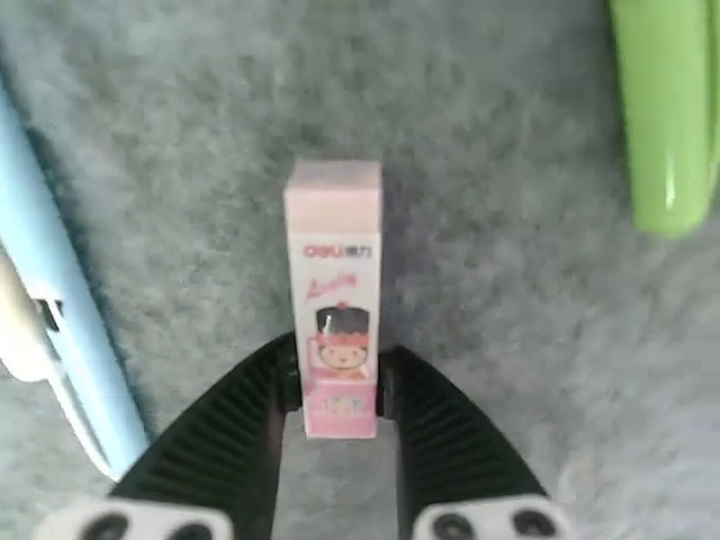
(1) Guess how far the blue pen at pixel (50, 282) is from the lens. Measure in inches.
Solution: The depth is 4.1 in.
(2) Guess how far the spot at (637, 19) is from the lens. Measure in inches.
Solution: The depth is 2.9 in.
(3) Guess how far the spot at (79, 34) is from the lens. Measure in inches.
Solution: The depth is 3.4 in.
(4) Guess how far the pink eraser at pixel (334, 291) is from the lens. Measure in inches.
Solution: The depth is 3.7 in.
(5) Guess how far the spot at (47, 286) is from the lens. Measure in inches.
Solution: The depth is 4.1 in.
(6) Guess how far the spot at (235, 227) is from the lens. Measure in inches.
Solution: The depth is 4.2 in.
